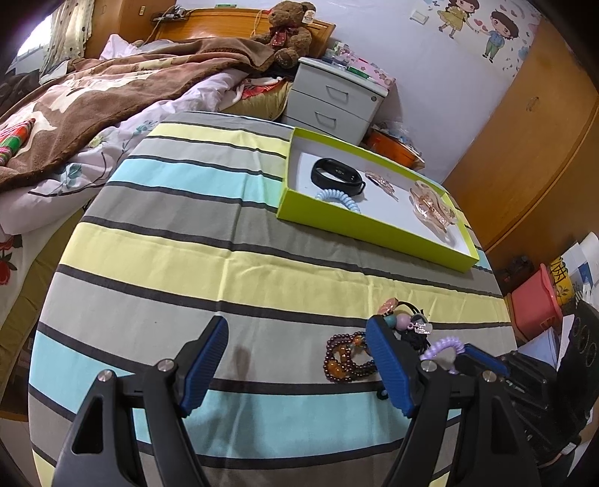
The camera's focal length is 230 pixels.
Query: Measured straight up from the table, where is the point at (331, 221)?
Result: About 15 mm
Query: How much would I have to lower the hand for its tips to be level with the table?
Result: About 28 mm
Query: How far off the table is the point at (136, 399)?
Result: About 56 mm
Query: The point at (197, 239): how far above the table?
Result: About 0 mm
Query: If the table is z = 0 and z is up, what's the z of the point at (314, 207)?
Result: About 26 mm
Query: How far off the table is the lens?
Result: About 149 mm
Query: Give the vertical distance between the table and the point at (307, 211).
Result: About 18 mm
